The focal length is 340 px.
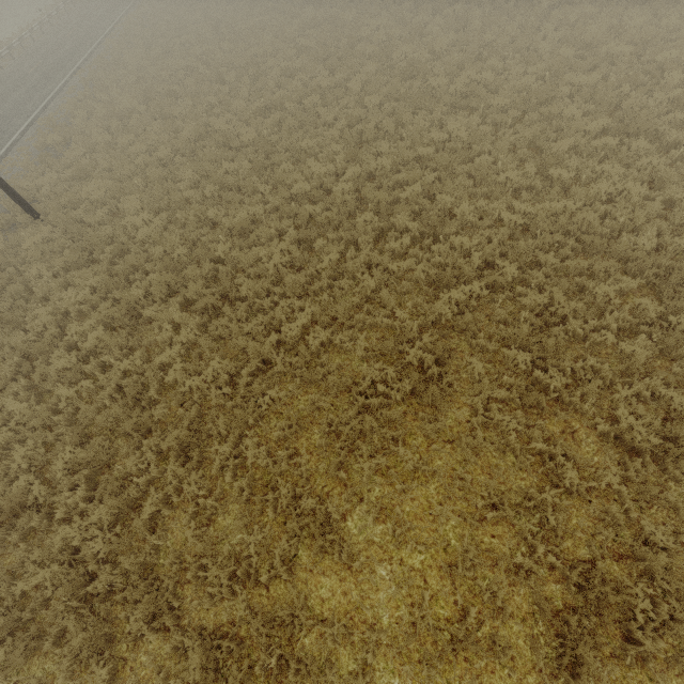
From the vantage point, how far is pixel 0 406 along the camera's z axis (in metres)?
8.28

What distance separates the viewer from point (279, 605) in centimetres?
509

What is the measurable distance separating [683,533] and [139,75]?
2794 cm

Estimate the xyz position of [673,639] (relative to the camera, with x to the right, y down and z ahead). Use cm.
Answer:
(432, 388, 445)

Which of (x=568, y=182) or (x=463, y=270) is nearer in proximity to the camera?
(x=463, y=270)

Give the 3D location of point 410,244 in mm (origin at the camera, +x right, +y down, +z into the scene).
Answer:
(1852, -2627, 9188)

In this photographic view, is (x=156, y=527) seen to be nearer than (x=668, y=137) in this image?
Yes

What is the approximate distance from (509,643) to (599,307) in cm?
630

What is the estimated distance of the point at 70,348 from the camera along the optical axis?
29.7ft

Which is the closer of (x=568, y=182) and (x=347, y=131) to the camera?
(x=568, y=182)

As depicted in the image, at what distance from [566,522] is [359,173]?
10.2m

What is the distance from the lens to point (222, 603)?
5.50 metres

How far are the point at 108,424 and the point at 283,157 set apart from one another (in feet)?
31.4

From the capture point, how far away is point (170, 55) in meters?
21.0

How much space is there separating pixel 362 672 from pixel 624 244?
9472 mm

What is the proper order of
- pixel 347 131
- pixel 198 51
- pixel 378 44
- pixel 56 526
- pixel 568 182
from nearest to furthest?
pixel 56 526
pixel 568 182
pixel 347 131
pixel 378 44
pixel 198 51

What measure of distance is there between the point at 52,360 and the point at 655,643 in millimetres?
12399

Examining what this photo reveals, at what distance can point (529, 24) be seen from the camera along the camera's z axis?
13703 mm

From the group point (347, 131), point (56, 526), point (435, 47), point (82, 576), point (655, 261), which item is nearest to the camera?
point (82, 576)

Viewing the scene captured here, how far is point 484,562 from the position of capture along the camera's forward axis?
5238mm

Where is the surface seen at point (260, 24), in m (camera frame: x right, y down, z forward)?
(-5.05, -19.65, 21.14)

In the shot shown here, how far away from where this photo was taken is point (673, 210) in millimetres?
7895

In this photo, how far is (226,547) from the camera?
555 cm
